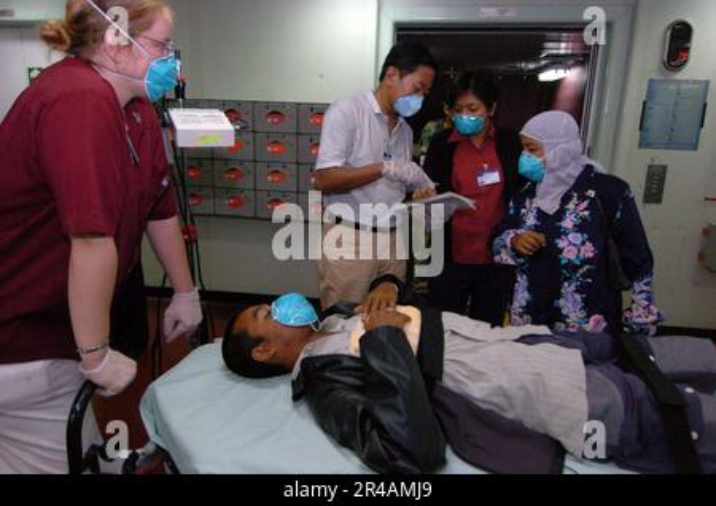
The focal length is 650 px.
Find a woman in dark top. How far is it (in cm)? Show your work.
Position in the image: (479, 182)
Edge pixels: (473, 73), (476, 319)
Apparent size = sqrt((476 - 473)^2 + (319 - 73)^2) = 246 px
Real size: about 96.2 cm
Distance = focal length * real size / apparent size = 650 * 96.2 / 246 = 254.2 cm
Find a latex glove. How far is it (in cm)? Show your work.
Position in the image: (112, 373)
Edge pixels: (88, 379), (136, 365)
Apparent size = sqrt((136 - 88)^2 + (379 - 365)^2) = 50 px
Real size: about 11.9 cm
Distance = focal length * real size / apparent size = 650 * 11.9 / 50 = 154.7 cm
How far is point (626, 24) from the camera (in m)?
3.184
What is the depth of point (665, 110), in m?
3.209
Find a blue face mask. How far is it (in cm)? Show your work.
Position in the image: (295, 311)
Edge pixels: (271, 306), (317, 317)
Apparent size = sqrt((317 - 271)^2 + (317 - 306)^2) = 47 px
Real size: about 13.7 cm
Distance = focal length * real size / apparent size = 650 * 13.7 / 47 = 189.5 cm
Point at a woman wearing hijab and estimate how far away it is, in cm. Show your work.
Position in the image: (573, 237)
Edge pixels: (538, 116), (600, 330)
Apparent size = sqrt((600 - 538)^2 + (330 - 116)^2) = 223 px
Real size: about 73.5 cm
Distance = focal length * real size / apparent size = 650 * 73.5 / 223 = 214.2 cm
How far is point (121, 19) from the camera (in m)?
1.494
